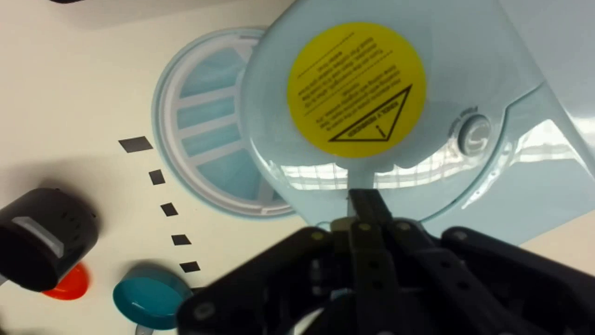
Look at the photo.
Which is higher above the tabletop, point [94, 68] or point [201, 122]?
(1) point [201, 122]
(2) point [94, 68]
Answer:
1
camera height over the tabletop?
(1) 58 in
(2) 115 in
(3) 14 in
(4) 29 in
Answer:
3
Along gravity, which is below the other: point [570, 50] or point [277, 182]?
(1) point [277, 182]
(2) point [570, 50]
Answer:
2
